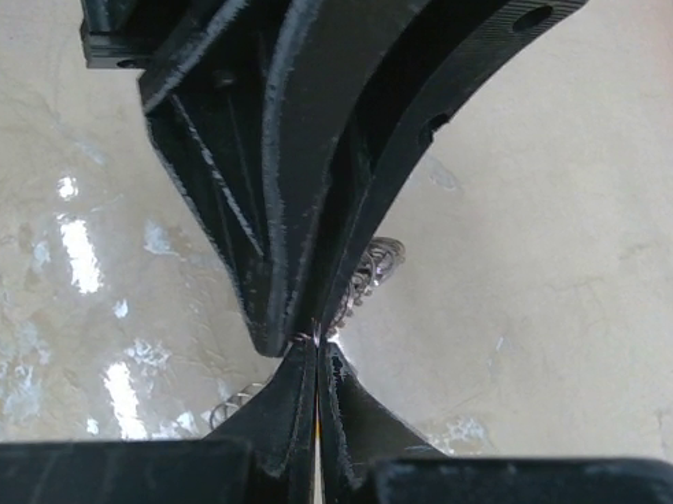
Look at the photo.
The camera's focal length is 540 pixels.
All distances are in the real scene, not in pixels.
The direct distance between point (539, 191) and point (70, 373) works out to 32 centimeters.
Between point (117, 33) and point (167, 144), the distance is 3 centimeters.
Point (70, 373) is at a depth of 31 centimeters.
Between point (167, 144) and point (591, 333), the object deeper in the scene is point (591, 333).
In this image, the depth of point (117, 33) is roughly 13 centimeters.
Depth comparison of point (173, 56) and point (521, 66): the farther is point (521, 66).
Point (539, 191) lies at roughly 37 centimeters from the camera.
